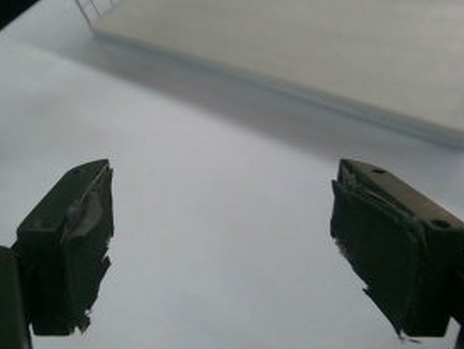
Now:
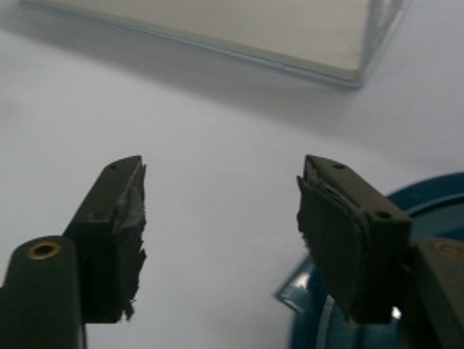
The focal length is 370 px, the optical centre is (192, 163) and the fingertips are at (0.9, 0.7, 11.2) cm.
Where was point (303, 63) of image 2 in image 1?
[405, 119]
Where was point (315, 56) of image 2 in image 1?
[419, 113]
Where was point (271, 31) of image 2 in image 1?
[367, 82]
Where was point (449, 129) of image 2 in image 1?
out of view
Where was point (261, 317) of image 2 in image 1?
out of view
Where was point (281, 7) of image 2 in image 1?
[377, 58]
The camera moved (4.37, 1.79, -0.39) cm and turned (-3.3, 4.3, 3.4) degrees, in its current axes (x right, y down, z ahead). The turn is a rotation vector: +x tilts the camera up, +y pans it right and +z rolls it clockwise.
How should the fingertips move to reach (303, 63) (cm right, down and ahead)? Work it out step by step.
Same point in image 1: (405, 119)
Lens distortion: small
Without the rotation = (405, 119) rotated by (3.3, -4.3, -3.4) degrees = (368, 88)
Shift in x = 368 - 303 = 65 px
Pixels from centre = 368 - 192 = 176 px
Depth = (focal length * move right - pixels from centre * move ahead) / shift = (370 * 4.37 - 176 * (-0.39)) / 65 = (1616.9 - (-68.64)) / 65 = 1685.54 / 65 = 25.9 cm
Right of the camera = (x - centre x) * depth / focal length = (303 - 192) * 25.9 / 370 = 7.8 cm
Down from the camera = (y - centre y) * depth / focal length = (63 - 163) * 25.9 / 370 = -7.0 cm
From the fingertips = (right, down, depth) - fingertips = (7.8, -7.0, 25.9) - (0.9, 0.7, 11.2) = (6.9, -7.7, 14.7) cm
Would closing now pinch that exact spot? no
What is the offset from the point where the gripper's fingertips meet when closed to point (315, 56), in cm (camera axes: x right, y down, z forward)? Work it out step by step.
Same point in image 1: (419, 113)
Lens distortion: small
Without the rotation = (419, 113) rotated by (3.3, -4.3, -3.4) degrees = (381, 81)
Shift in x = 381 - 315 = 66 px
Pixels from centre = 381 - 192 = 189 px
Depth = (focal length * move right - pixels from centre * move ahead) / shift = (370 * 4.37 - 189 * (-0.39)) / 66 = (1616.9 - (-73.71)) / 66 = 1690.61 / 66 = 25.6 cm
Right of the camera = (x - centre x) * depth / focal length = (315 - 192) * 25.6 / 370 = 8.5 cm
Down from the camera = (y - centre y) * depth / focal length = (56 - 163) * 25.6 / 370 = -7.4 cm
From the fingertips = (right, down, depth) - fingertips = (8.5, -7.4, 25.6) - (0.9, 0.7, 11.2) = (7.6, -8.1, 14.4) cm
Would closing now pinch that exact spot? no
